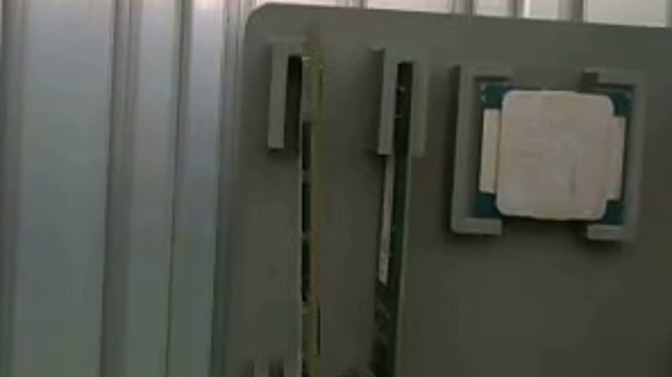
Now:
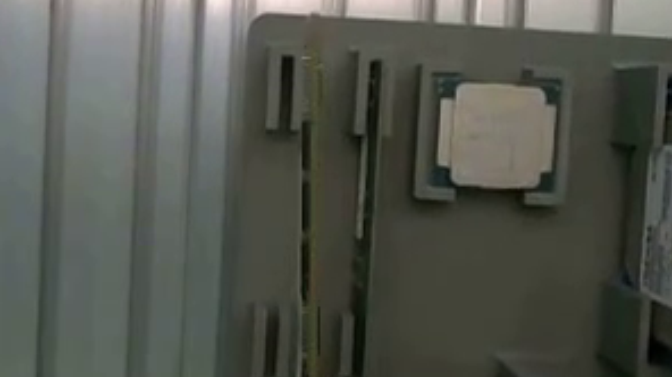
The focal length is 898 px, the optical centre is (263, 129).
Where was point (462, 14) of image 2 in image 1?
[507, 6]
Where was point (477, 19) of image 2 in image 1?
[526, 11]
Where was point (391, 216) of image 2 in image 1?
[422, 255]
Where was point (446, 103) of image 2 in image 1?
[490, 114]
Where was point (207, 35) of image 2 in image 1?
[196, 30]
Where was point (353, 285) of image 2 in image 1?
[374, 338]
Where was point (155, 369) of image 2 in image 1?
out of view
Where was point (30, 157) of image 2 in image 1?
out of view
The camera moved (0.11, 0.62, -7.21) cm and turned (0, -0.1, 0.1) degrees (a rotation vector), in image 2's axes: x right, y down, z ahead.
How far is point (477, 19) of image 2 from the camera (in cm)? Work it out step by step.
Match in image 1: (526, 11)
Lens distortion: small
With the camera's turn undone = (526, 11) rotated by (0, 0.1, -0.1) degrees = (527, 10)
Shift in x = 527 − 477 = 50 px
Pixels from centre = 527 − 263 = 264 px
Depth = (focal length × move right − pixels from centre × move ahead) ÷ shift = (898 × 0.11 − 264 × (-7.21)) ÷ 50 = (98.78 − (-1903.44)) ÷ 50 = 2002.22 ÷ 50 = 40.0 cm
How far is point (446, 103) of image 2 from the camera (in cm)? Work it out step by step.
Match in image 1: (490, 114)
Lens distortion: small
With the camera's turn undone = (490, 114) rotated by (0, 0.1, -0.1) degrees = (492, 114)
Shift in x = 492 − 446 = 46 px
Pixels from centre = 492 − 263 = 229 px
Depth = (focal length × move right − pixels from centre × move ahead) ÷ shift = (898 × 0.11 − 229 × (-7.21)) ÷ 46 = (98.78 − (-1651.09)) ÷ 46 = 1749.87 ÷ 46 = 38.0 cm
